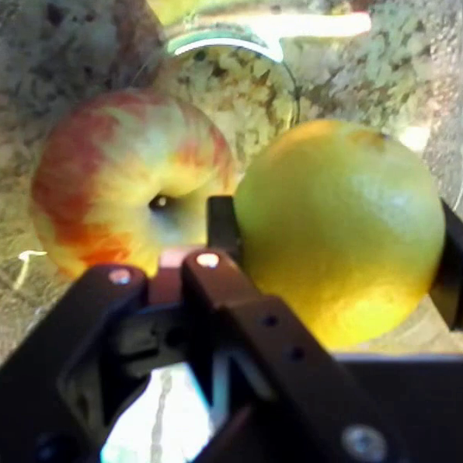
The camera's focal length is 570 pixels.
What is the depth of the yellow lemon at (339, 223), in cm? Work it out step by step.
True size ≈ 5.4 cm
Opposite edges: (261, 153), (422, 296)
Apparent size = sqrt((422 - 261)^2 + (296 - 153)^2) = 215 px
Depth = focal length * true size / apparent size = 570 * 5.4 / 215 = 14.3 cm
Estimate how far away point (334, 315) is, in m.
0.137
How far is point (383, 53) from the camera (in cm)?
30.2
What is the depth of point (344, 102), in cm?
31.3
